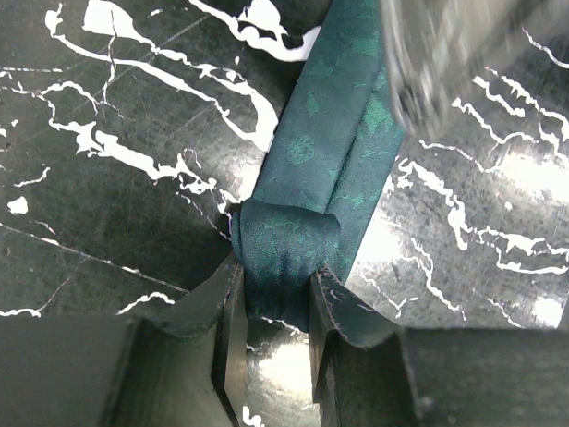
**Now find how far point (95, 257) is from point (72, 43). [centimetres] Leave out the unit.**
8

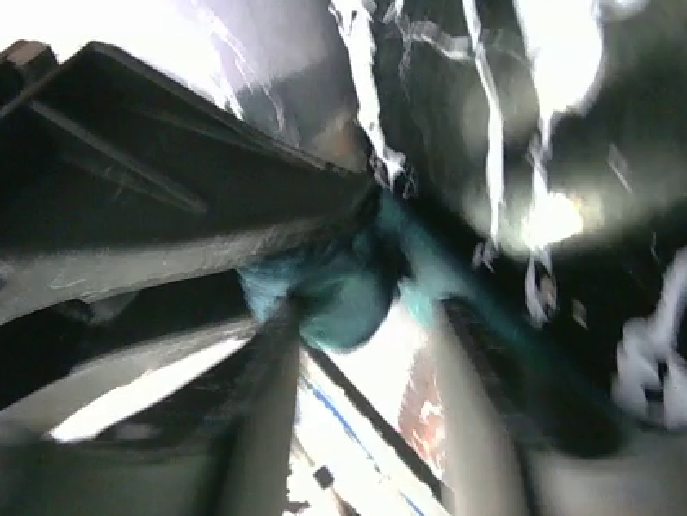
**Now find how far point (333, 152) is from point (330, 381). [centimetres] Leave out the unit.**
26

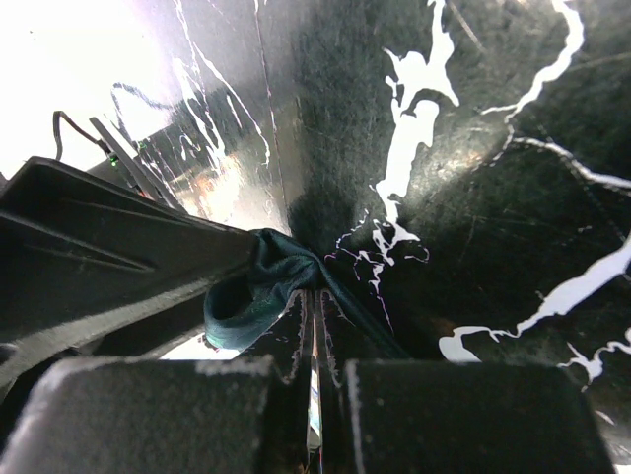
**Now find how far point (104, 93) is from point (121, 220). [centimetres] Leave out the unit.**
25

